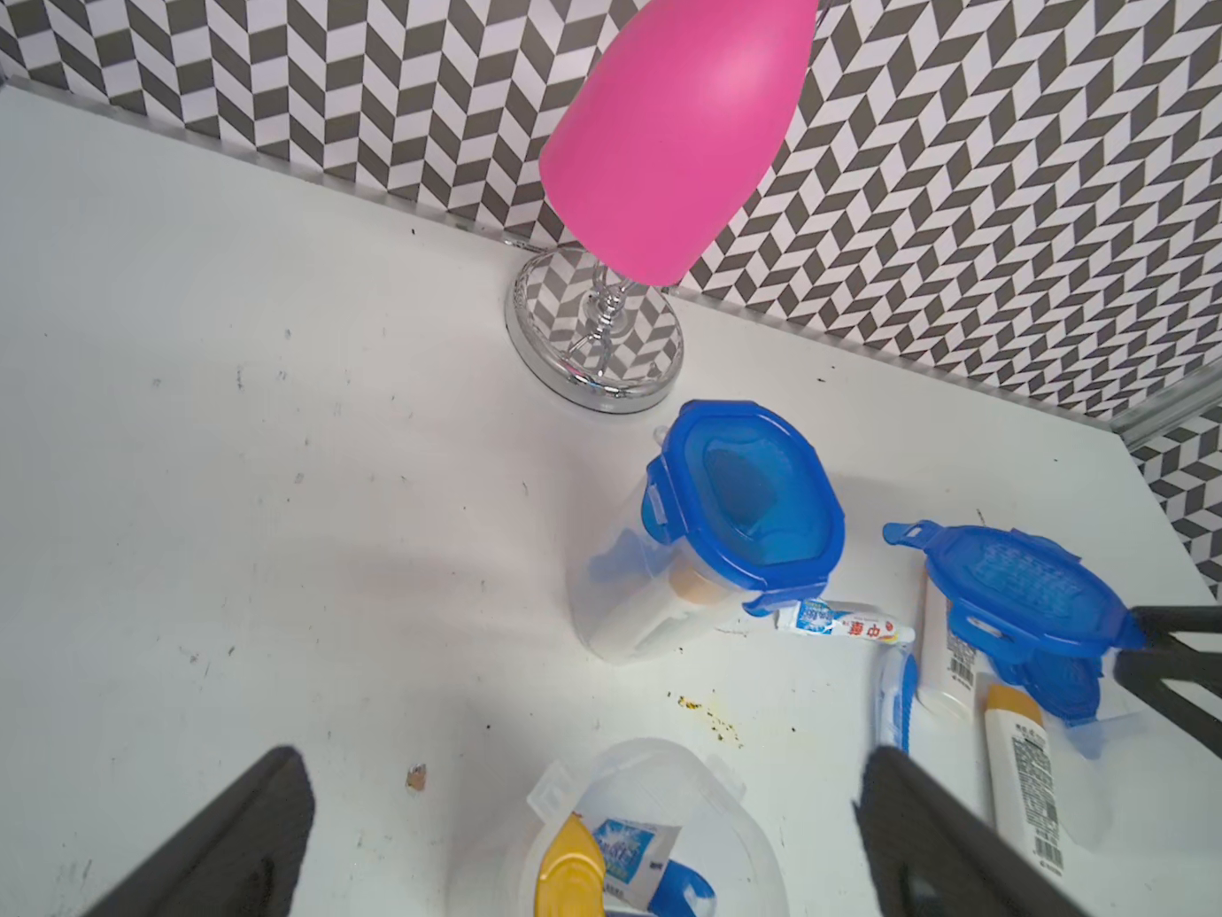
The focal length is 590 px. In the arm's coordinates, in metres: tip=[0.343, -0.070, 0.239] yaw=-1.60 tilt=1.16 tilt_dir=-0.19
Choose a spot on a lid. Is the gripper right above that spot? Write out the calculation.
Lid: at (738, 478)
Spot straight below the gripper: (382, 864)
Error right in the picture ≈ 0.109 m
Error up in the picture ≈ 0.121 m
Picture right, in the arm's axes = (cos(yaw), sin(yaw)) = (cos(-1.60), sin(-1.60)) = (-0.029, -1.000)
Picture up, in the arm's axes = (-sin(yaw), cos(yaw)) = (1.000, -0.029)
Move = error right × picture right + error up × picture up = 0.109 × (-0.029, -1.000) + 0.121 × (1.000, -0.029) = (0.118, -0.113) m
New position = tip + move = (0.343, -0.070) + (0.118, -0.113) = (0.461, -0.183) m
Distance to move = √(0.118² + (-0.113)²) = 0.163 m
Lined up (within 0.02 m)? 0.163 ≥ 0.02, so no
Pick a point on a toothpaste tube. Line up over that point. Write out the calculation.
Toothpaste tube: at (868, 618)
Spot straight below the gripper: (382, 864)
Error right in the picture ≈ 0.298 m
Error up in the picture ≈ 0.136 m
Picture right, in the arm's axes = (cos(yaw), sin(yaw)) = (cos(-1.60), sin(-1.60)) = (-0.029, -1.000)
Picture up, in the arm's axes = (-sin(yaw), cos(yaw)) = (1.000, -0.029)
Move = error right × picture right + error up × picture up = 0.298 × (-0.029, -1.000) + 0.136 × (1.000, -0.029) = (0.127, -0.302) m
New position = tip + move = (0.343, -0.070) + (0.127, -0.302) = (0.470, -0.372) m
Distance to move = √(0.127² + (-0.302)²) = 0.328 m
Lined up before moving (within 0.02 m)? 0.328 ≥ 0.02, so no
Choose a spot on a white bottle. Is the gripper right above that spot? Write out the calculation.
White bottle: at (1021, 766)
Spot straight below the gripper: (382, 864)
Error right in the picture ≈ 0.388 m
Error up in the picture ≈ 0.055 m
Picture right, in the arm's axes = (cos(yaw), sin(yaw)) = (cos(-1.60), sin(-1.60)) = (-0.029, -1.000)
Picture up, in the arm's axes = (-sin(yaw), cos(yaw)) = (1.000, -0.029)
Move = error right × picture right + error up × picture up = 0.388 × (-0.029, -1.000) + 0.055 × (1.000, -0.029) = (0.044, -0.390) m
New position = tip + move = (0.343, -0.070) + (0.044, -0.390) = (0.387, -0.460) m
Distance to move = √(0.044² + (-0.390)²) = 0.392 m
Lined up (within 0.02 m)? 0.392 ≥ 0.02, so no
